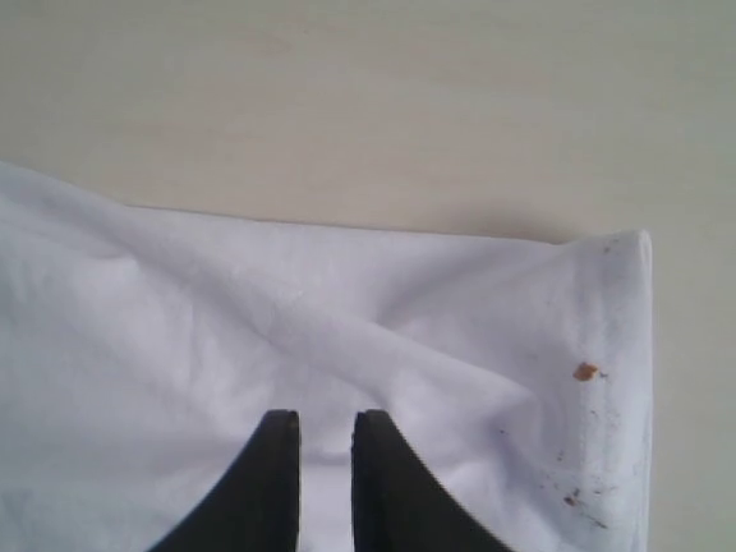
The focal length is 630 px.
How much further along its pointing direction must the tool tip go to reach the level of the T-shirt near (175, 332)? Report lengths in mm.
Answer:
Something like 148 mm.
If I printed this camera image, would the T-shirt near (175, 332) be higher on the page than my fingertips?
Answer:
Yes.
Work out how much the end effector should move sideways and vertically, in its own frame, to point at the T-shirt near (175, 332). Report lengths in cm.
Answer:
Move the gripper 6.3 cm left and 4.4 cm down.
